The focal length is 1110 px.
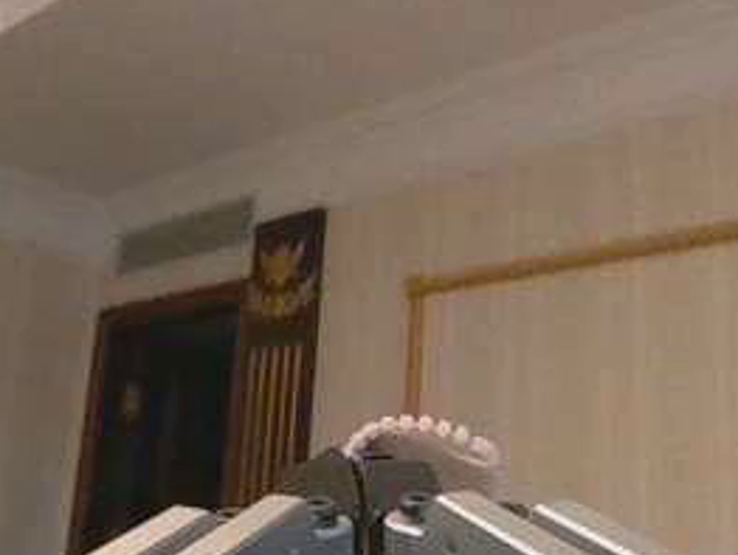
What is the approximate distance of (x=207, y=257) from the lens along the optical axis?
3.667m

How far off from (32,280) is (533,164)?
78.30 inches

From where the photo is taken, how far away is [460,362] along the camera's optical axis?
281.4 centimetres

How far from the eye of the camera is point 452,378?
9.239 ft

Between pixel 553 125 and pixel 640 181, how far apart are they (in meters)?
0.303

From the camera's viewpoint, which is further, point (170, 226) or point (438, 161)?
point (170, 226)

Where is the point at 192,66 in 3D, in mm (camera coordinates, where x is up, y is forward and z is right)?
(573, 2963, -476)

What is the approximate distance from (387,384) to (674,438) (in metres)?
0.839

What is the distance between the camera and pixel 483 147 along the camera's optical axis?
2916mm

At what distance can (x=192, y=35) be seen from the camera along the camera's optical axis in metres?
2.777

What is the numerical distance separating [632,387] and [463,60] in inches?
37.18

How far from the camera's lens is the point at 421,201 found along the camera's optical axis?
3041mm

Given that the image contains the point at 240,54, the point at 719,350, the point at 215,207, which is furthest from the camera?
the point at 215,207

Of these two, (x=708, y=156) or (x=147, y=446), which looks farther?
(x=147, y=446)

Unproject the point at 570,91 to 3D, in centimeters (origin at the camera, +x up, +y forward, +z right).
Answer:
(45.9, 275.4, 49.2)

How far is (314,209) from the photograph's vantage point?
10.852ft

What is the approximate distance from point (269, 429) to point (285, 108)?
36.68 inches

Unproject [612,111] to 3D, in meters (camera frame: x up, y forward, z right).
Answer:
(0.395, 2.655, 0.573)

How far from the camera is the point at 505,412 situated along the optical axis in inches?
105.47

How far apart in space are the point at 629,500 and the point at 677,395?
0.242m

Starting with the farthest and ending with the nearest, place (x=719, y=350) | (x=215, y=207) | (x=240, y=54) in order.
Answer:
1. (x=215, y=207)
2. (x=240, y=54)
3. (x=719, y=350)

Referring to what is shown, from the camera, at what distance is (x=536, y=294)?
2.693 meters

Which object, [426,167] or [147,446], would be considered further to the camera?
[147,446]
